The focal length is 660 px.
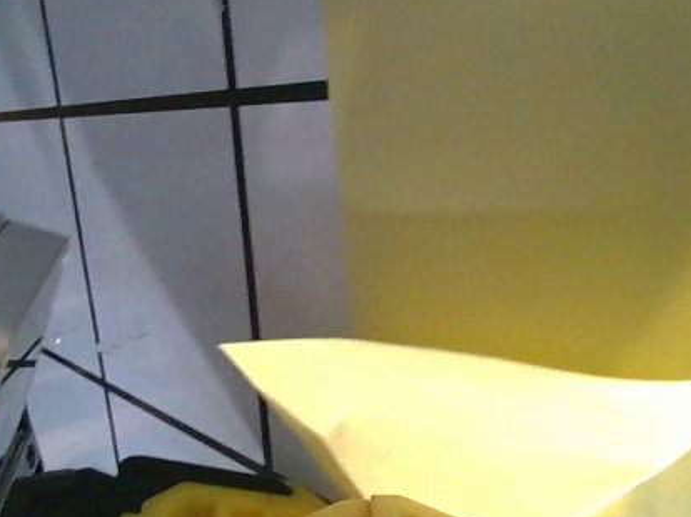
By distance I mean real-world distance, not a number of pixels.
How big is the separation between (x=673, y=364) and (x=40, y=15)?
219 millimetres

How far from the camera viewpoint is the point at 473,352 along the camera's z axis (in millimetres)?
122

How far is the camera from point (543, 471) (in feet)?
0.359

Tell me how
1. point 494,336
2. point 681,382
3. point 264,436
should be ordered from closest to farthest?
point 681,382
point 494,336
point 264,436

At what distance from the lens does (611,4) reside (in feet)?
0.304

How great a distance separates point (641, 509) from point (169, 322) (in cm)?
14.4

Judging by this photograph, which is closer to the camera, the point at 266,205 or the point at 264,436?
the point at 266,205

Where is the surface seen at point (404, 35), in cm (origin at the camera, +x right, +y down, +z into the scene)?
(1.1, -4.0, 11.9)

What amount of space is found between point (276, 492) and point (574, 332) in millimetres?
81

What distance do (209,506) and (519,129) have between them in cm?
10.1

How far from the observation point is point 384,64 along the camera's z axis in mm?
123

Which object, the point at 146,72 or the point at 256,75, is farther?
the point at 146,72

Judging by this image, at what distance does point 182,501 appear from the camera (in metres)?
0.139

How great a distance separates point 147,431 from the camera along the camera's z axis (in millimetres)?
231

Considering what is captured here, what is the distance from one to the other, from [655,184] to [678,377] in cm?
2.9

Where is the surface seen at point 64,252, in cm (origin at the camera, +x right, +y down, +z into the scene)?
(-4.7, -0.1, 11.1)

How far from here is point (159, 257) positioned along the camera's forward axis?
199mm

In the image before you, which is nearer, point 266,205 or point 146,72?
point 266,205

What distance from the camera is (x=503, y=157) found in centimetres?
11.0

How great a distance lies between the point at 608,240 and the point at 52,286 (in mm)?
88

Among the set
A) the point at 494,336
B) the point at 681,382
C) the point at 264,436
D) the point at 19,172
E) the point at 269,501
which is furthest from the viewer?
the point at 19,172

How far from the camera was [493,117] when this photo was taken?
110 millimetres

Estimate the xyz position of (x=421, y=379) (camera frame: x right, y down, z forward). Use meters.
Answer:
(0.013, 0.022, 0.116)
